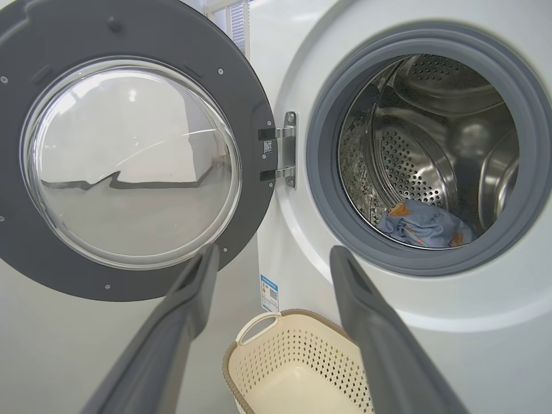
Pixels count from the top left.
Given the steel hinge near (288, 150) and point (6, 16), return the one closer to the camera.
Point (6, 16).
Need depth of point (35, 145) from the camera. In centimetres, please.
30.2 cm.
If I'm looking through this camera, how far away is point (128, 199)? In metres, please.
0.375 m.
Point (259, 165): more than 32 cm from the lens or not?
Yes.
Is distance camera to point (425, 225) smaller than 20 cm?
No.
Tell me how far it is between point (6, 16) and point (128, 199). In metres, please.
0.241 m.
